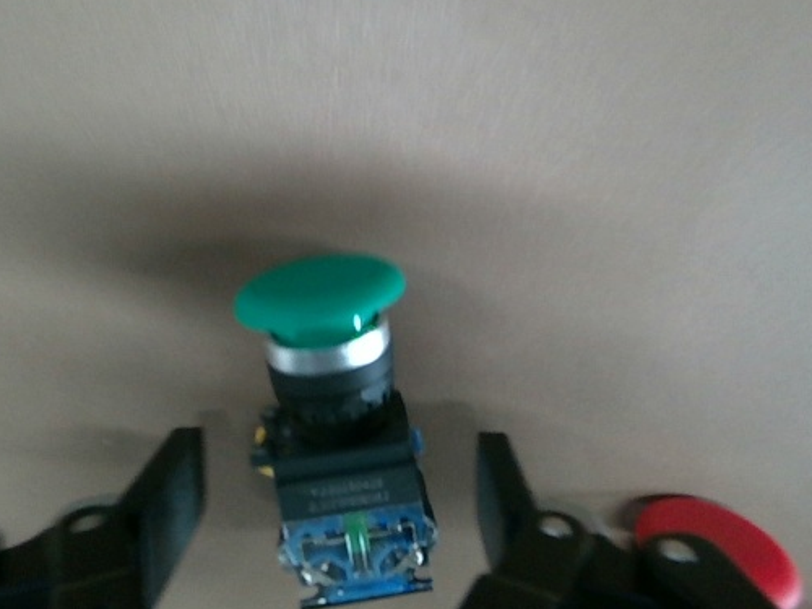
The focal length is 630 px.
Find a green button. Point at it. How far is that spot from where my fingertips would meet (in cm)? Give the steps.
Where the fingertips would meet: at (344, 460), depth ≈ 16.4 cm
Green button: at (319, 301), depth ≈ 14.0 cm
Forward = object depth - fingertip depth = 14.0 - 16.4 = -2.4 cm
Right of the fingertips ≈ -0.4 cm
Down from the fingertips ≈ -4.4 cm
Distance = sqrt(forward^2 + right^2 + down^2) = sqrt((-2.4)^2 + (-0.4)^2 + (-4.4)^2) = 5.0 cm
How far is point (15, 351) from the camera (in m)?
0.159
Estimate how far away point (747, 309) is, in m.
0.174
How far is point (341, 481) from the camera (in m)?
0.144
